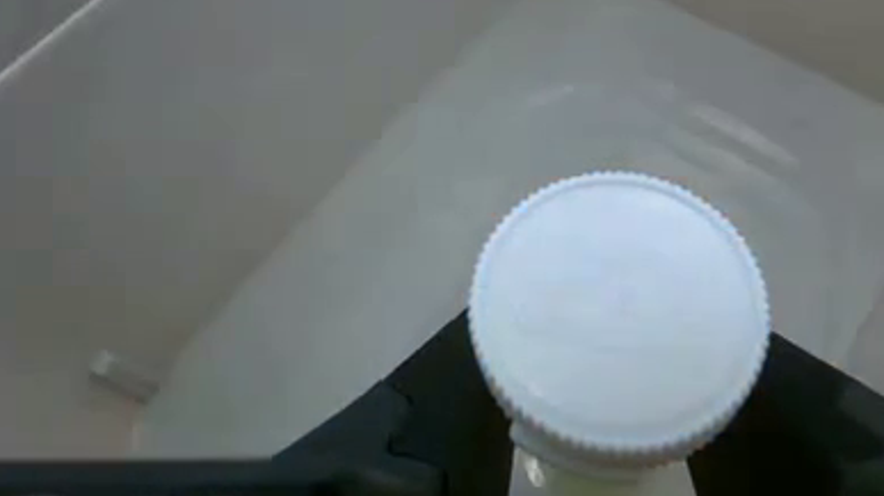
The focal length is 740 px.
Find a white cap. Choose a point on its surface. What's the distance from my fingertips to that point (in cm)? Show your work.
Where the fingertips would meet: at (602, 323), depth ≈ 11.0 cm
White cap: at (622, 312), depth ≈ 7.1 cm
Ahead = object depth - fingertip depth = 7.1 - 11.0 = -3.9 cm
Right of the fingertips ≈ -0.2 cm
Down from the fingertips ≈ -0.8 cm
Straight-line distance = sqrt(ahead^2 + right^2 + down^2) = sqrt((-3.9)^2 + (-0.2)^2 + (-0.8)^2) = 4.0 cm
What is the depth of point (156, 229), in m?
0.139
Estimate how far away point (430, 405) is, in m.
0.070
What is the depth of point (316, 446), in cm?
6.2
